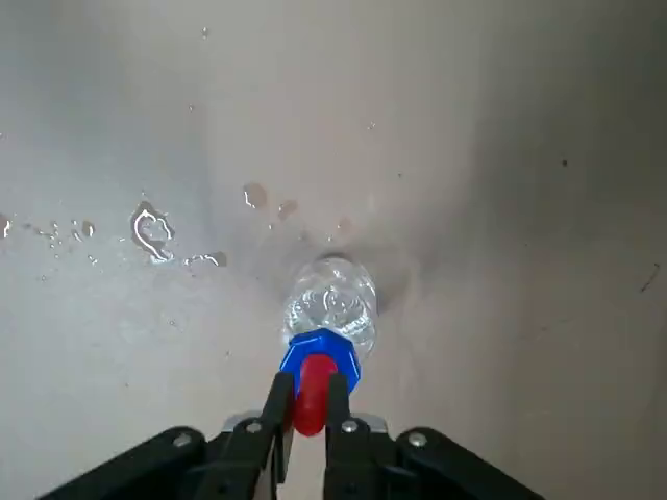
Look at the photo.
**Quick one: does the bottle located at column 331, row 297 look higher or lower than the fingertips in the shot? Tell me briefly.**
The bottle located at column 331, row 297 is higher in the shot.

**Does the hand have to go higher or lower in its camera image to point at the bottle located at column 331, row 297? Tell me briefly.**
That's a move up.

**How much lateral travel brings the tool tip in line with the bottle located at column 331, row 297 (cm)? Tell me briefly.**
From here, 0.7 cm right.

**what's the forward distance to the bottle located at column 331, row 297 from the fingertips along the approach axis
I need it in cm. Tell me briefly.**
It's 7.1 cm.

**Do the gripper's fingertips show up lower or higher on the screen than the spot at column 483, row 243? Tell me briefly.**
In the picture, the gripper's fingertips appear lower than the spot at column 483, row 243.

